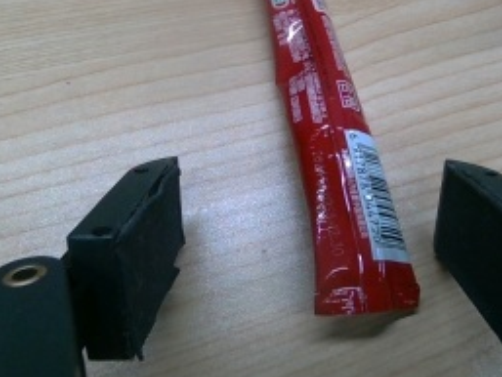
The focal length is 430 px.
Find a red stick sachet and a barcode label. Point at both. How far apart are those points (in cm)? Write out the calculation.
Red stick sachet: at (366, 280), depth ≈ 9.1 cm
Barcode label: at (389, 249), depth ≈ 9.5 cm
Gap in the image plane ≈ 0.9 cm
Depth gap = 9.5 − 9.1 = 0.4 cm
Straight-line distance = √(gap in the image plane² + depth gap²) = √(0.9² + 0.4²) = 1.0 cm
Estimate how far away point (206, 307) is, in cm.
10.0
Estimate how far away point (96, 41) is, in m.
0.14
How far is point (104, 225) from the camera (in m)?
0.07
